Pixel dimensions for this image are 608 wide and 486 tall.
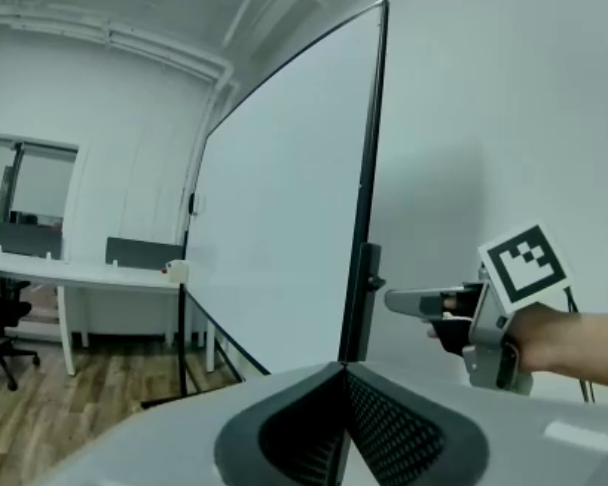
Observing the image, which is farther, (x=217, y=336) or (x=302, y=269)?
(x=217, y=336)

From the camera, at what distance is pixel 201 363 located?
5.994 feet

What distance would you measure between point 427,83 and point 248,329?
3.219 feet

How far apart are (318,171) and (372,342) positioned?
57.3cm

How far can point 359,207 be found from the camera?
1.081 feet

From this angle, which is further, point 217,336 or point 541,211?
point 217,336

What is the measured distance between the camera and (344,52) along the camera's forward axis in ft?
1.39

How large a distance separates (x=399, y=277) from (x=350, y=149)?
0.44 metres

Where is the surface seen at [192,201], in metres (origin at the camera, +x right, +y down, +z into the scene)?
(-0.591, -0.220, 1.156)

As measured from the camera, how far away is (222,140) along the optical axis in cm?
100.5

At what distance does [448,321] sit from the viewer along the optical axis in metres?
0.20

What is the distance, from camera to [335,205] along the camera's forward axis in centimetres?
37.1

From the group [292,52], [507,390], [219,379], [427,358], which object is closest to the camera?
[507,390]

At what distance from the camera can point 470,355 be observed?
0.16 meters

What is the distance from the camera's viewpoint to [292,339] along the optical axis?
16.39 inches

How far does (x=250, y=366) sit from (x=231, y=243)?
117.8 centimetres

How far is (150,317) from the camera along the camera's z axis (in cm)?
203.7

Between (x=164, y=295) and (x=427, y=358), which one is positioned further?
(x=164, y=295)

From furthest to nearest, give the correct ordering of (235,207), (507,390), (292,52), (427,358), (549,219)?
(292,52), (235,207), (427,358), (549,219), (507,390)

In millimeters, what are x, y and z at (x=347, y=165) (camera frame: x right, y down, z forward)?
(70, -131, 363)

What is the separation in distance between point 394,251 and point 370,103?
1.502 ft

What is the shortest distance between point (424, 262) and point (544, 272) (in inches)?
19.42

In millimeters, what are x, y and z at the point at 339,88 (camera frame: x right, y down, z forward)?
(63, -321, 411)
